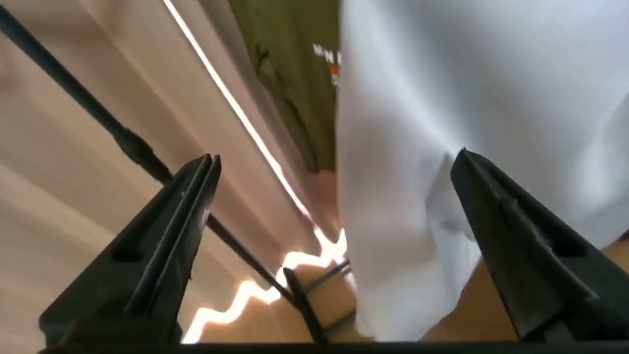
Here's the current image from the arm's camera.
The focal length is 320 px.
<question>Which is closest to the camera between pixel x=233, y=332 and pixel x=306, y=171?</question>
<answer>Pixel x=306, y=171.</answer>
<question>What's the camera's distance to pixel x=321, y=250, in mm?</question>
<answer>Estimated at 1078 mm.</answer>
<question>how far away is pixel x=224, y=207 from the camera in this shot
(Unit: mm)</question>
<answer>Depth: 787 mm.</answer>
<question>Ranking pixel x=253, y=63 and pixel x=300, y=156 by distance from the camera, which comes out farther?</question>
<answer>Pixel x=300, y=156.</answer>
